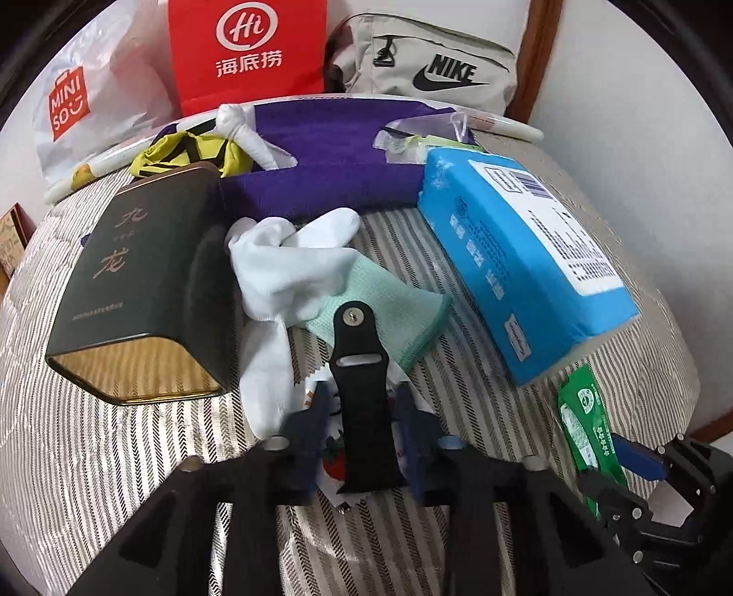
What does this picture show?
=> A robot gripper is over a striped, quilted surface holding a black strap, white and green cloths, a dark container, a blue package and other items, with bags behind.
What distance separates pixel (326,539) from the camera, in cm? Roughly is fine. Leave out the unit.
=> 9
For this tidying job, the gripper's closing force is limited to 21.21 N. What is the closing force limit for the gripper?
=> 21.21 N
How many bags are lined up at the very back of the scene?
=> Three
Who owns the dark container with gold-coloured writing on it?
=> I can't tell from the photo who owns it.
